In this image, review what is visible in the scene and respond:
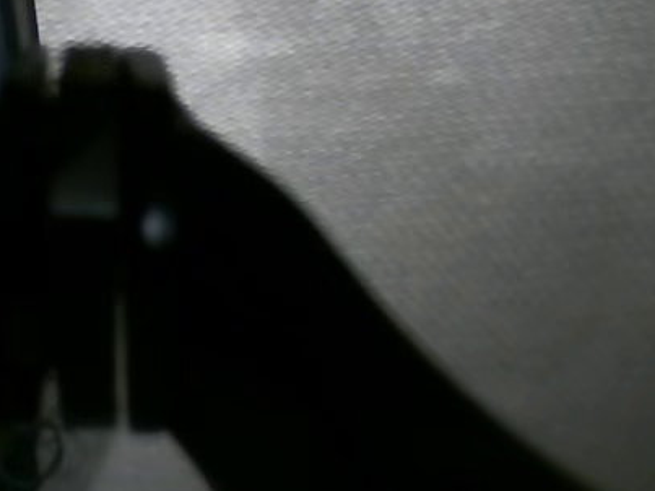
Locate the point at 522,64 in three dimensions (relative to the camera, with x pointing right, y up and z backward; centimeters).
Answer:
(15.4, 15.2, -78.7)

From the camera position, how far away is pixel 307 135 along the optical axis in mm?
788

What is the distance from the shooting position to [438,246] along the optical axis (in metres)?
0.889

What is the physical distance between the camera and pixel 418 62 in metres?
0.766

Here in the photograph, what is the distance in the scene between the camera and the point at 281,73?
0.746 meters

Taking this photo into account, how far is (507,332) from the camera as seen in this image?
3.199ft

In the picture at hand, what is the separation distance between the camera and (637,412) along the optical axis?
1084 mm

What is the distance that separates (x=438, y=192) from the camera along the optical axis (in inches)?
33.51

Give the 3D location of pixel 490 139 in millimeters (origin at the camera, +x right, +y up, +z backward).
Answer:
(133, 95, -827)

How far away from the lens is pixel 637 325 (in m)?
1.003

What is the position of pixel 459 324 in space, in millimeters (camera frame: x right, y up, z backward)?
(121, -76, -957)

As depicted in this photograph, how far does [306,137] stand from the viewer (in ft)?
2.590
